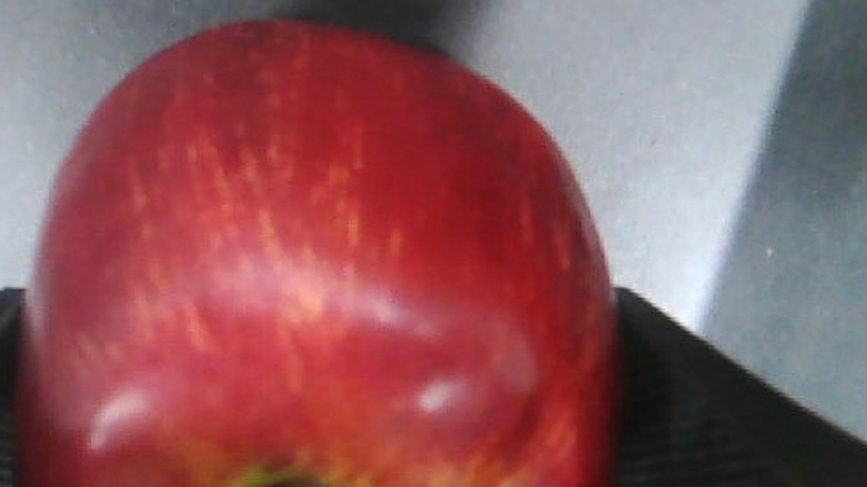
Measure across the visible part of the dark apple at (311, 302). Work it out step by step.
Physical size ≈ 6.3 cm
Endpoints: (28, 302), (612, 302)
Apparent size = 612 - 28 = 584 px
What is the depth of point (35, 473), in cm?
8.4
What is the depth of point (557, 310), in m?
0.087
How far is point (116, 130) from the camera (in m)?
0.096
